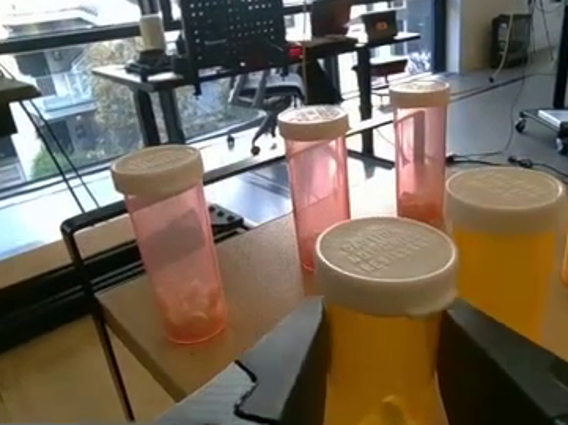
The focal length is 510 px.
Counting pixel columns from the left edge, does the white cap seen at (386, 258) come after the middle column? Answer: Yes.
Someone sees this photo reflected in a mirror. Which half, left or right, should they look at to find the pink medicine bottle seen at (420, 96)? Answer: Left.
